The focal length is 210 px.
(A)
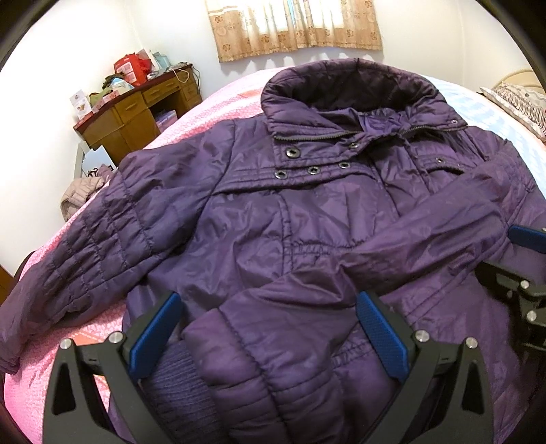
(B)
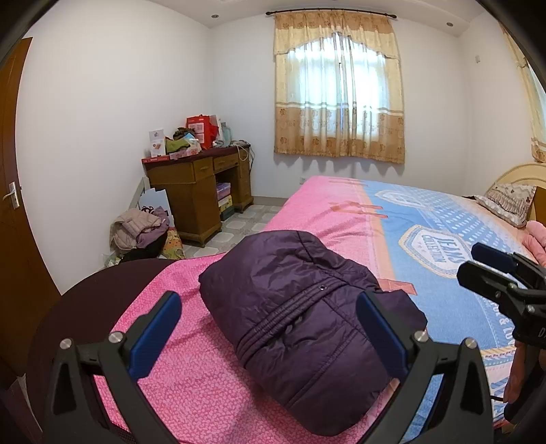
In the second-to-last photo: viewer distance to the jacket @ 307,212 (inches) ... 5.9
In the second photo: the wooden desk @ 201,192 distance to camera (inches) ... 64.5
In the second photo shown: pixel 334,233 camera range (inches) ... 26.3
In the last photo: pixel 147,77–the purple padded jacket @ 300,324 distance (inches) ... 85.2
